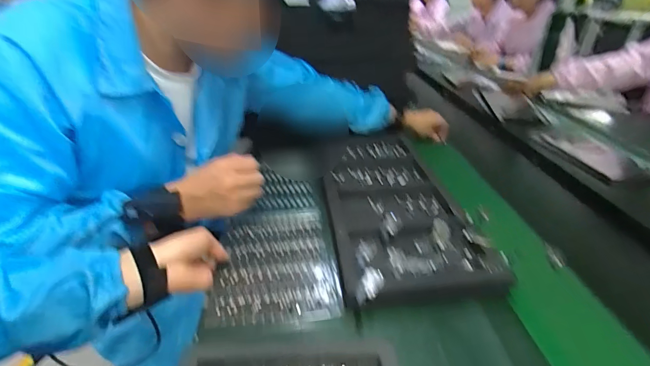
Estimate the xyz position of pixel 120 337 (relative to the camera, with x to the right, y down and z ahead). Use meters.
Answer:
(-0.339, 0.255, 0.571)

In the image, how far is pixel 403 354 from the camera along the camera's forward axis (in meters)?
0.436

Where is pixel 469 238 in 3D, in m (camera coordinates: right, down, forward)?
(0.214, 0.082, 0.512)

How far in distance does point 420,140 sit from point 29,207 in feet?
2.635

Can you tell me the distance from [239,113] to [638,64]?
1360mm

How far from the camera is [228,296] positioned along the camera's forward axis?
0.453 m

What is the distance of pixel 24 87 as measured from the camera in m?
0.377

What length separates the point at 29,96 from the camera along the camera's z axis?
1.248 feet

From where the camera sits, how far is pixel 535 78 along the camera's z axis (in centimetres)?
135.0

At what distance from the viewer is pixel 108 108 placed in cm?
43.9

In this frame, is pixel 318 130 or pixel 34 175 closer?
pixel 34 175

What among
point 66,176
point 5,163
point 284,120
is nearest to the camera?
point 5,163

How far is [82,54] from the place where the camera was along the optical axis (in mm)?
410

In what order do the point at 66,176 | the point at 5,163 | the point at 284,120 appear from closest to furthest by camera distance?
the point at 5,163 < the point at 66,176 < the point at 284,120

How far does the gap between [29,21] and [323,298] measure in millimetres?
468

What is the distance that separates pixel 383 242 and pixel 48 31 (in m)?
0.493

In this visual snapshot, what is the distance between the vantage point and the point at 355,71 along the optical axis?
3.260 ft

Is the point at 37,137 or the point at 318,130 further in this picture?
the point at 318,130

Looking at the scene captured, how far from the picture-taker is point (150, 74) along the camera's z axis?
481mm

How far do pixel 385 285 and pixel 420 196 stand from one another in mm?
256

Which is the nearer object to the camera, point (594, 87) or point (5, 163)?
point (5, 163)

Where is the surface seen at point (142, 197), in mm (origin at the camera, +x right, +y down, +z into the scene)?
(-240, 19, 456)

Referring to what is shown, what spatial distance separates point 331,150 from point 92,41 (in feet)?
1.721
